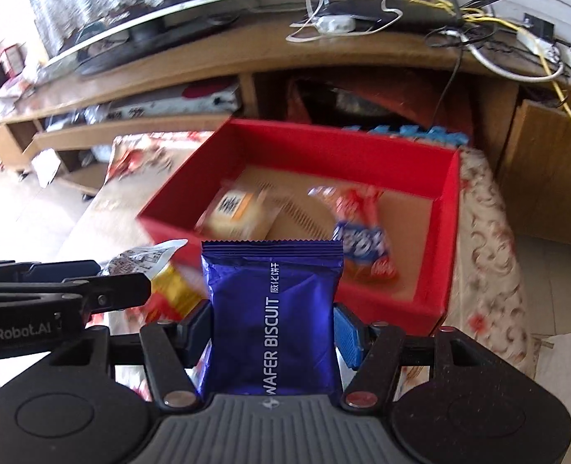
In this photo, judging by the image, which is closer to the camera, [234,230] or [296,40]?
[234,230]

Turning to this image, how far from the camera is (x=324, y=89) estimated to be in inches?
18.51

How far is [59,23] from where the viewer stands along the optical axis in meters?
0.539

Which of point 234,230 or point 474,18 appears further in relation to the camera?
point 474,18

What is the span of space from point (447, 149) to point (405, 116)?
0.575 feet

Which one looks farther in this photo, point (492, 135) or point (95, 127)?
point (95, 127)

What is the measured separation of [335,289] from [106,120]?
0.615m

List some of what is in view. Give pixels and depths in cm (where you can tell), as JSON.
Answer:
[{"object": "red-blue pack", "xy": [363, 234], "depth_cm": 27.0}, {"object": "purple wafer biscuit pack", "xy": [272, 317], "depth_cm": 13.3}, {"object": "tan snack pack", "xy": [234, 209], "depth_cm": 30.0}, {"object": "red box", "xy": [450, 213]}]

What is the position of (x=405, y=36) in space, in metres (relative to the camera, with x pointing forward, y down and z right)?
(0.370, -0.292, 0.184)

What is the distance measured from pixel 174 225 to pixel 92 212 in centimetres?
19.2

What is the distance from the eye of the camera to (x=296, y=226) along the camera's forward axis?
0.329 metres

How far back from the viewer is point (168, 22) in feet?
2.325

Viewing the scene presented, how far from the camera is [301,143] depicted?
35.6 cm

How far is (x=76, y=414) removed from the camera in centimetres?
4.1

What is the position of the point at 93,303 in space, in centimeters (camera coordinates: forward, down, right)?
(10.9, 3.0, -8.0)

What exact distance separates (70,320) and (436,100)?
21.62 inches

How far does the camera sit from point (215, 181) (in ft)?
1.217

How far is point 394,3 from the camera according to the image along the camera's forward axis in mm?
416
